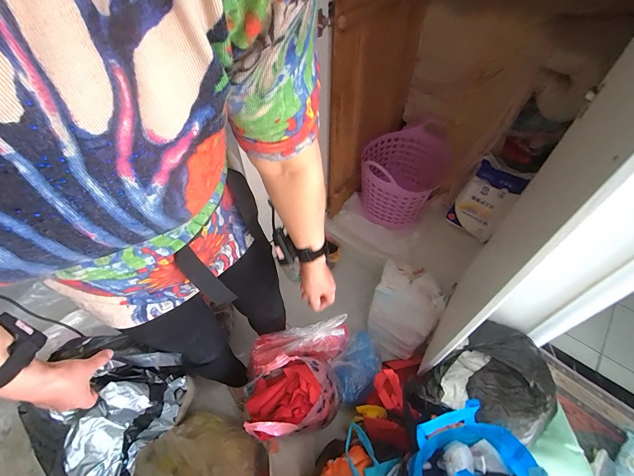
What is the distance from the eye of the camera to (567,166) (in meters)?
0.973

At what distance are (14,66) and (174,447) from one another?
3.398 feet

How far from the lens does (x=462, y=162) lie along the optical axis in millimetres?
1419

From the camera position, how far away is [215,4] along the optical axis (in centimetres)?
16.1

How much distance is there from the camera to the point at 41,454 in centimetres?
58.7

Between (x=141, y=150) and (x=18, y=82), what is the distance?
6.4cm

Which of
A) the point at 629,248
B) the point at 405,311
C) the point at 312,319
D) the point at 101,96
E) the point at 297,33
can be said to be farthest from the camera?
the point at 312,319

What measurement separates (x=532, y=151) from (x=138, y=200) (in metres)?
1.547

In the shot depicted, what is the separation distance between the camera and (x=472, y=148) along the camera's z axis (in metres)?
1.385

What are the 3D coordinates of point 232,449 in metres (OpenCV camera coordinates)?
(-0.262, 0.650, 0.906)

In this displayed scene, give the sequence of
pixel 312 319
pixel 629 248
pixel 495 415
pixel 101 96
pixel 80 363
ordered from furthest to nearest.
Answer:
pixel 312 319 > pixel 495 415 > pixel 629 248 > pixel 80 363 > pixel 101 96

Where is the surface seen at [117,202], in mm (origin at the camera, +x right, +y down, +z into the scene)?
(-148, -26, 223)

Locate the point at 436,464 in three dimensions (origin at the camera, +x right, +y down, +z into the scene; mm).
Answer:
(294, 558, 725)

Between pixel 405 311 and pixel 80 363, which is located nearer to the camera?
pixel 80 363

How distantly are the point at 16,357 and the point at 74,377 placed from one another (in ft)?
0.306

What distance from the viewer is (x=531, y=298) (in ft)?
3.295

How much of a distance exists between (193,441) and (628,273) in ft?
4.222

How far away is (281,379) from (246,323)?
2.141 ft

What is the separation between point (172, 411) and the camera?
0.630 meters

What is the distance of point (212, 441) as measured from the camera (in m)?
0.921

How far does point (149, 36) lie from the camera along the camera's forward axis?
0.166m

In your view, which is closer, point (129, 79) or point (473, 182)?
point (129, 79)
